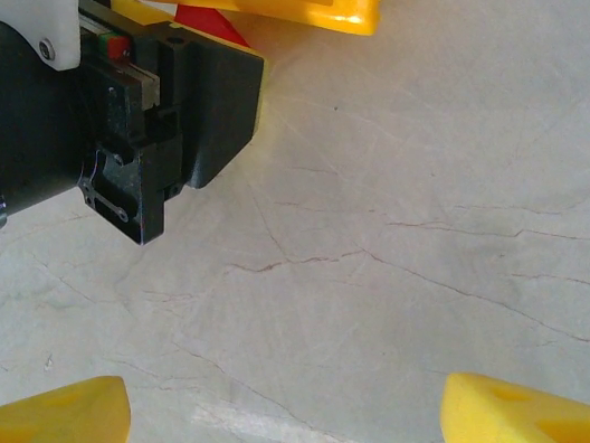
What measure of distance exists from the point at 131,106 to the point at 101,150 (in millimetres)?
23

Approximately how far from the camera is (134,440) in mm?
232

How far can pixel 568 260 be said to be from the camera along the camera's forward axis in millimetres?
165

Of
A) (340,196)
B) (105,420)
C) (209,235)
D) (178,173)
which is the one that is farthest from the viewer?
(209,235)

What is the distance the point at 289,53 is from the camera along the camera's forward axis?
0.689ft

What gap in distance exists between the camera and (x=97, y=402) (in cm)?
7.7

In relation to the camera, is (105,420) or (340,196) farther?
(340,196)

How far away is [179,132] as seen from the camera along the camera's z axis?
0.142 metres

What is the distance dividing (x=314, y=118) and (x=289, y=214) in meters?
0.046

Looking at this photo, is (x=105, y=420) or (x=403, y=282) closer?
(x=105, y=420)

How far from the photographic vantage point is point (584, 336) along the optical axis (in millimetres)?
162

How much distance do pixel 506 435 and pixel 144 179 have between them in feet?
0.380

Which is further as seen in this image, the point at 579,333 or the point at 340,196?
the point at 340,196

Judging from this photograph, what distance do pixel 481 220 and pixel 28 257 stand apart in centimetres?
25.9

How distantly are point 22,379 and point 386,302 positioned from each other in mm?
232

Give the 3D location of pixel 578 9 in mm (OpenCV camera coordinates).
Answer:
(105, -79, 168)

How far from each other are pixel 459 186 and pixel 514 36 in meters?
0.061

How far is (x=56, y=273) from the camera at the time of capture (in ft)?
0.848

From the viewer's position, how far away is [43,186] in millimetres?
132

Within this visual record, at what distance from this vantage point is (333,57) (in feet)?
0.663

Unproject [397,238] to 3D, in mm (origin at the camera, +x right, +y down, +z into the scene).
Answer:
(43, 7, 188)

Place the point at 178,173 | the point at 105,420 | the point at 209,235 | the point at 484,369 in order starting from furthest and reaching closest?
the point at 209,235, the point at 484,369, the point at 178,173, the point at 105,420

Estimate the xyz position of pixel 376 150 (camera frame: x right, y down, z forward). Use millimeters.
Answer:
(35, -31, 193)
